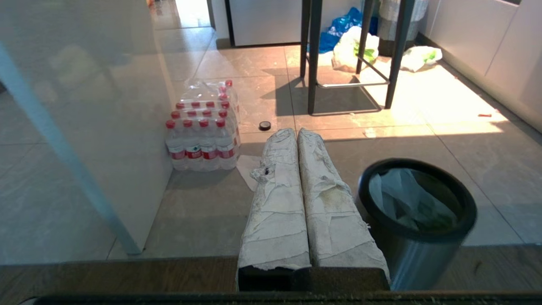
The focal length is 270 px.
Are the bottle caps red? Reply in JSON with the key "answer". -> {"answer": "yes"}
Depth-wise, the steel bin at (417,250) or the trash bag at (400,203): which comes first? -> steel bin
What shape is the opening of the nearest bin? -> The opening of the nearest bin is round.
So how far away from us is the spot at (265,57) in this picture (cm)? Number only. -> 197.5
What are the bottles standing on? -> The bottles are standing on the tiled floor.
